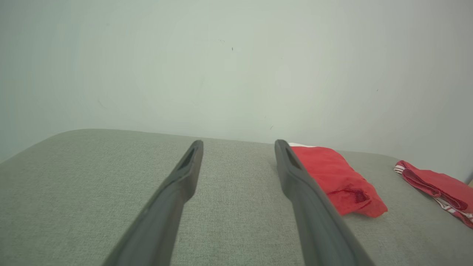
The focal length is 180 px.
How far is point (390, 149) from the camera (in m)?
0.79
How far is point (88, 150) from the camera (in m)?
0.36
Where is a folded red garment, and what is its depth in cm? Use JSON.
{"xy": [334, 179], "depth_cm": 28.9}
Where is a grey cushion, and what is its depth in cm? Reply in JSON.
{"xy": [74, 191], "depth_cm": 25.9}
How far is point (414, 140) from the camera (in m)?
0.78
